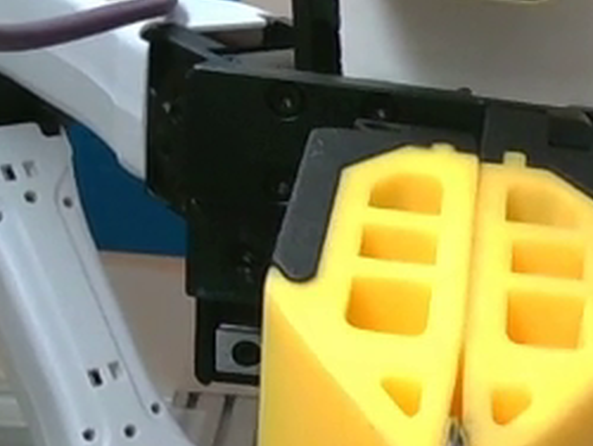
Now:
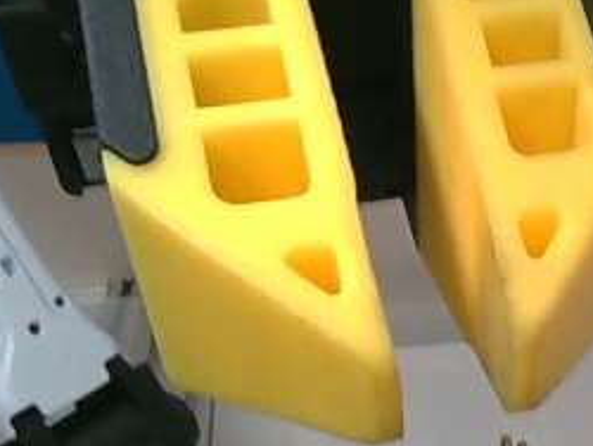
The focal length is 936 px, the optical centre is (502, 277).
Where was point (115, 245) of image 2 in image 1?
[188, 357]
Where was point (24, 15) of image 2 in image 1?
moved
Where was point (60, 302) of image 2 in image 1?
[156, 409]
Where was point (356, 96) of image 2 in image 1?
hidden
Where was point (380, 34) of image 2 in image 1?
hidden
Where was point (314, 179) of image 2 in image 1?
moved
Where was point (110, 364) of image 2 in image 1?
out of view
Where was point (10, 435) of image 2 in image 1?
out of view
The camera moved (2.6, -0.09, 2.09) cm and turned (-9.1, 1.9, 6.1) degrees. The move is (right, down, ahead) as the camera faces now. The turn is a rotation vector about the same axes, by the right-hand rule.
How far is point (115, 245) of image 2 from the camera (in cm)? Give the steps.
Same point in image 1: (188, 357)
Lens distortion: small
With the camera's turn undone = (188, 357) rotated by (9.1, -1.9, -6.1) degrees = (157, 243)
Parallax in x = 157 − 115 = 42 px
Pixels from centre = 157 − 502 = -345 px
Depth = (focal length × move right − pixels from centre × move ahead) ÷ parallax = (936 × 2.6 − (-345) × 2.09) ÷ 42 = (2433.6 − (-721.05)) ÷ 42 = 3154.65 ÷ 42 = 75.1 cm
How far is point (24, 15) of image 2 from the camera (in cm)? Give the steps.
Same point in image 1: it moved, so can't triangulate
Estimated depth ≈ 13.7 cm
